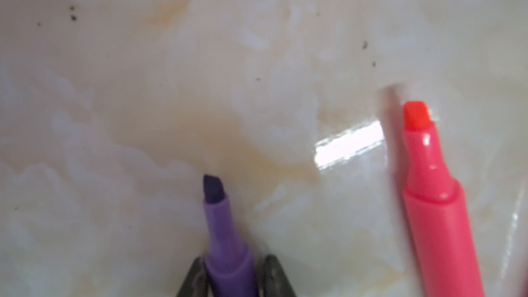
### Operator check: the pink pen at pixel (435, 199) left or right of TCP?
It's right for the pink pen at pixel (435, 199).

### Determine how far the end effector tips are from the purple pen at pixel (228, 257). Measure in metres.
0.018 metres in a straight line.

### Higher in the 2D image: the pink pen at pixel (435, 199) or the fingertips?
In the 2D image, the pink pen at pixel (435, 199) appears higher than the fingertips.

